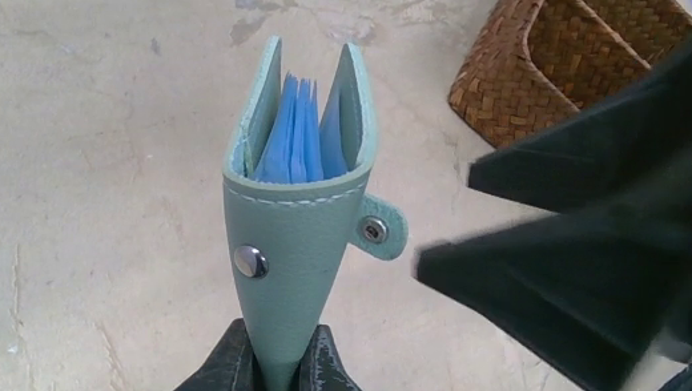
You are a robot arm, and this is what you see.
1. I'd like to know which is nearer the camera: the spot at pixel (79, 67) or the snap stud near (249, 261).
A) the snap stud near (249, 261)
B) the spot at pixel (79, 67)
A)
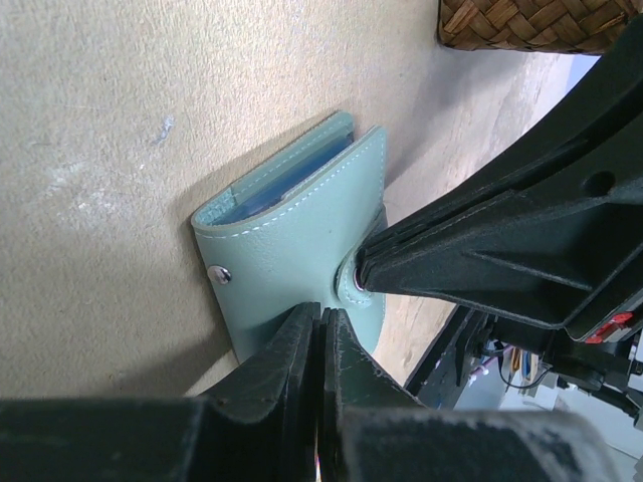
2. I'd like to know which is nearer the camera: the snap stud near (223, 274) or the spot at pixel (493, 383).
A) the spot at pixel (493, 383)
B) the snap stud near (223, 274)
B)
